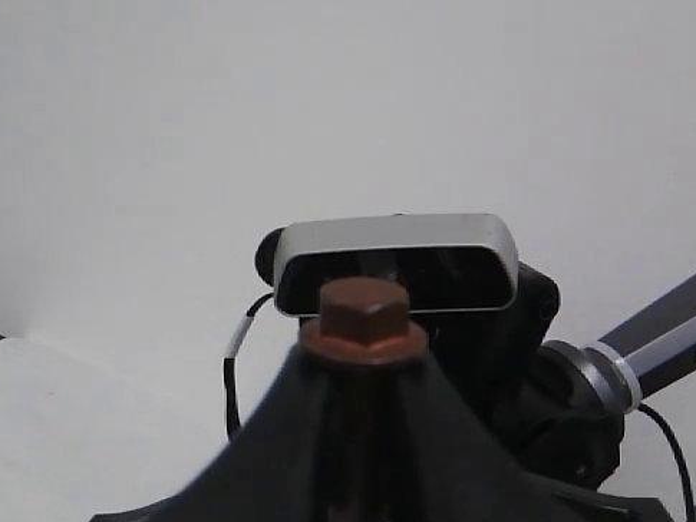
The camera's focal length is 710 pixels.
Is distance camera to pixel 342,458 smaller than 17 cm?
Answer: Yep.
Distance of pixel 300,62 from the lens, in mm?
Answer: 682 mm.
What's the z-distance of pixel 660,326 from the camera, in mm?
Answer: 373 mm.
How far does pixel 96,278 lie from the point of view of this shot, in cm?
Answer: 80.1 cm.
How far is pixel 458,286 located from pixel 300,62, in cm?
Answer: 52.1 cm.
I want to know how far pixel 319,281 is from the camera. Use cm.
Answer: 21.0 cm.
